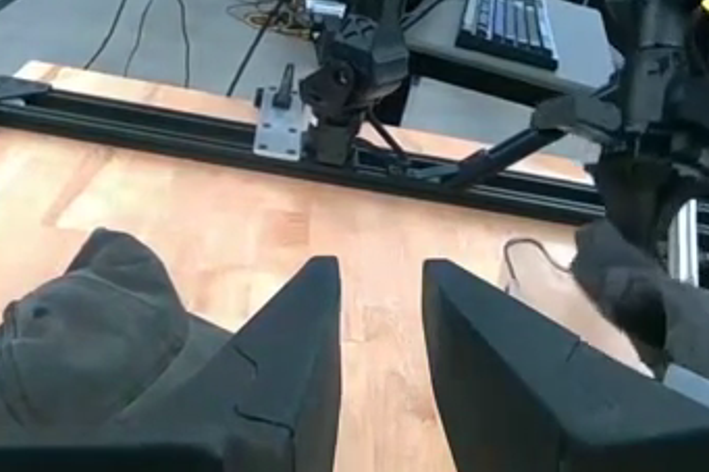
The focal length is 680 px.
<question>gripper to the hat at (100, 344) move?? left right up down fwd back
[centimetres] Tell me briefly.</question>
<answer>Roughly 13.7cm left, 18.5cm down and 24.3cm forward.</answer>
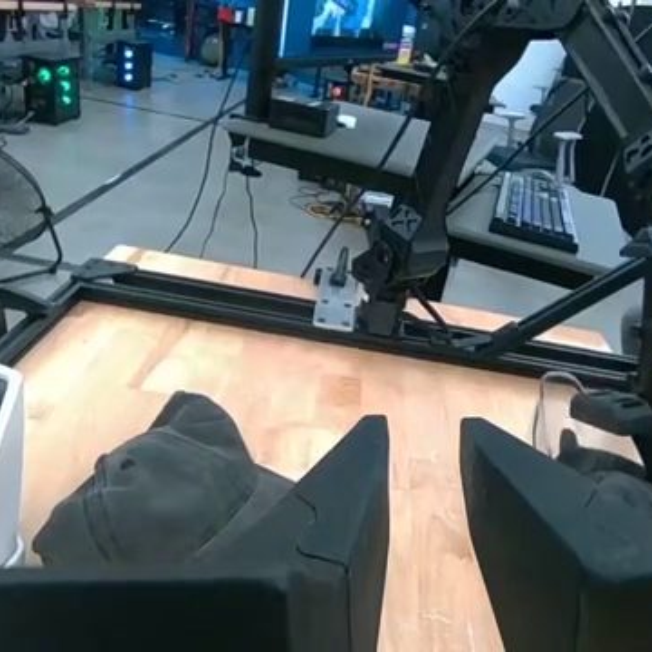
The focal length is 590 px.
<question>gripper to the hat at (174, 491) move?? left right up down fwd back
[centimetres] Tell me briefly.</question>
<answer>Roughly 14.0cm left, 18.4cm down and 24.2cm forward.</answer>
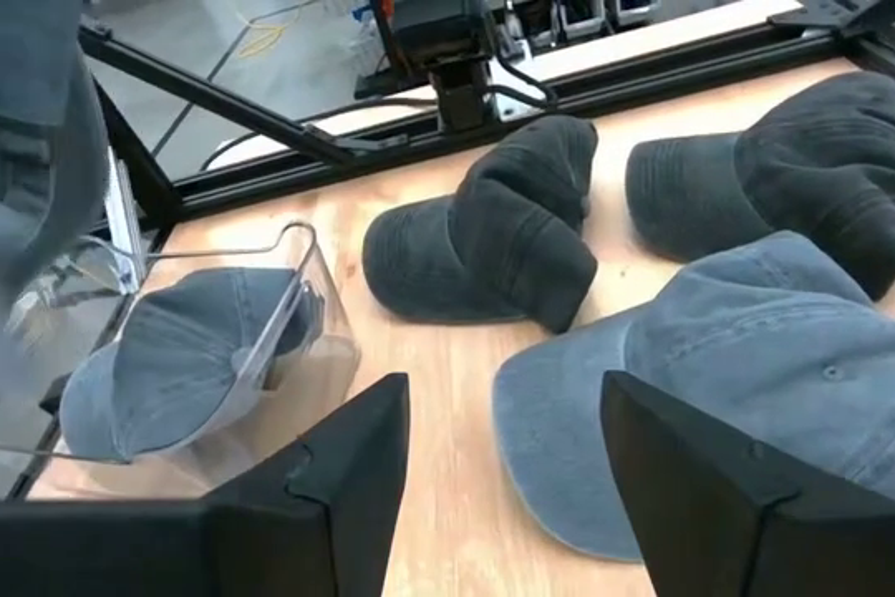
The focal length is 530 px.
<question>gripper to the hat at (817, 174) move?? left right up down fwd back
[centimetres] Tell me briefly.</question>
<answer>Roughly 21.1cm right, 1.6cm up and 23.2cm forward.</answer>
